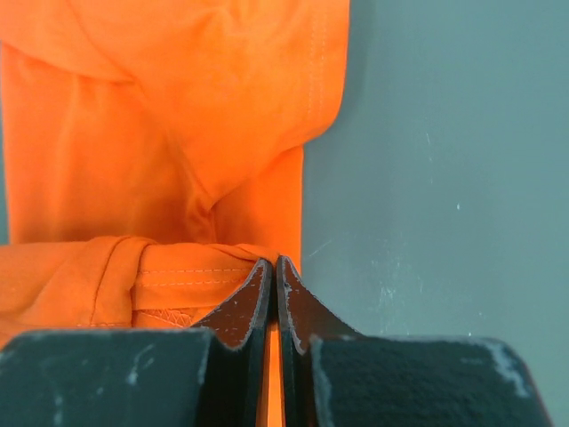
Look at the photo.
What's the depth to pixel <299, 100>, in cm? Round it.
19 cm
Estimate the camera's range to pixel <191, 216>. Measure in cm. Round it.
20 cm
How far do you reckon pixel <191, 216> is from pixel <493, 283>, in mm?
195 mm
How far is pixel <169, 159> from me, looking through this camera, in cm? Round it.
21 cm
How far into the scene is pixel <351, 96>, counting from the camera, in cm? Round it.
22 cm
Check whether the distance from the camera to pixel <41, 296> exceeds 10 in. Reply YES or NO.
NO
